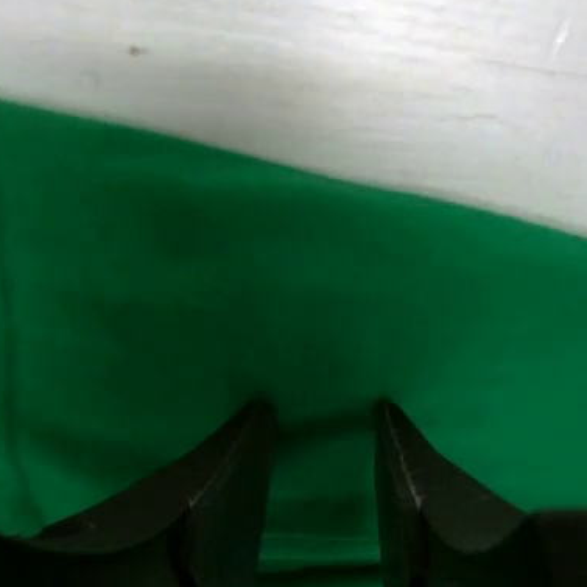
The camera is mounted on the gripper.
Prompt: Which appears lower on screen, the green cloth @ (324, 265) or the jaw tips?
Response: the jaw tips

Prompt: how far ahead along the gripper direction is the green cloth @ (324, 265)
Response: 0.6 in

